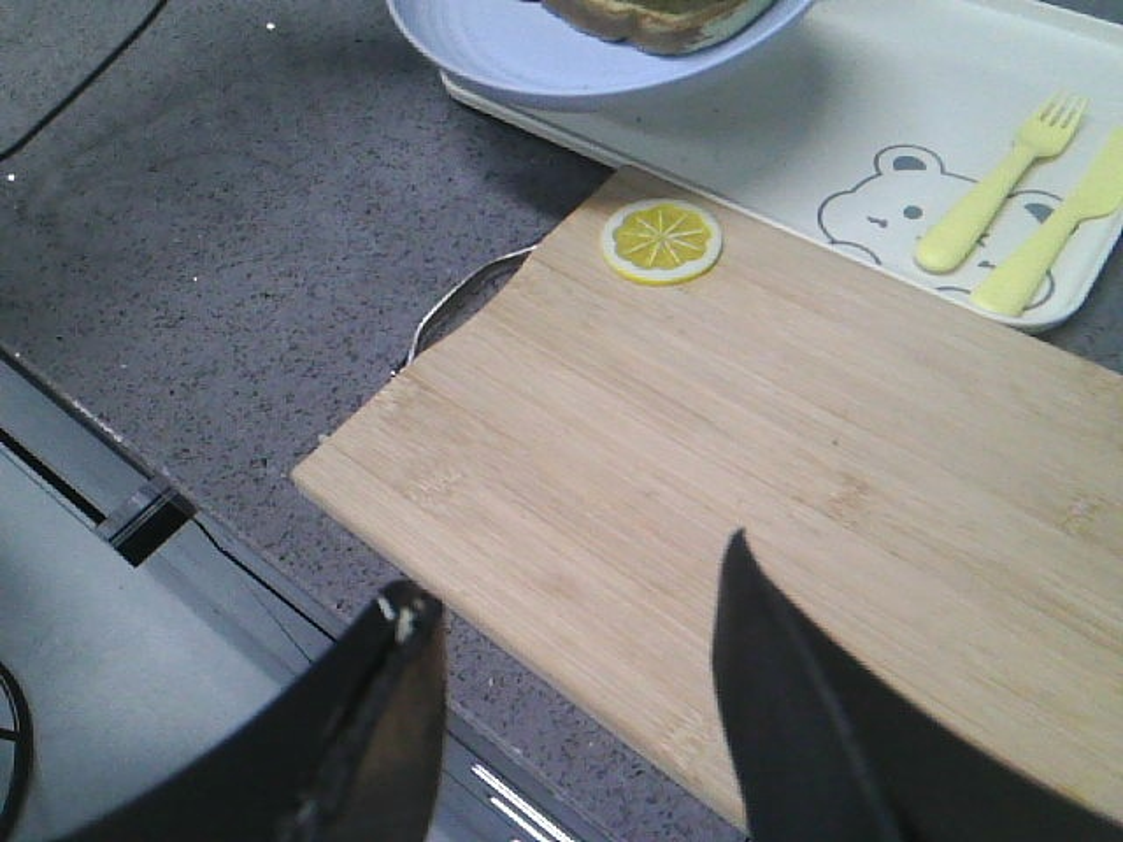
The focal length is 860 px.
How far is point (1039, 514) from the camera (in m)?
0.32
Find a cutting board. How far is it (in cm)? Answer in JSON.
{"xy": [915, 460], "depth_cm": 34.0}
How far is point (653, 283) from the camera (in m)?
0.40
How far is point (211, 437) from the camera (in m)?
0.39
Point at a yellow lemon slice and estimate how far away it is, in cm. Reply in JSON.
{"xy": [657, 241], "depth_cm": 41.7}
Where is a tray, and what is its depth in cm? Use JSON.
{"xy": [848, 132], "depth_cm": 48.4}
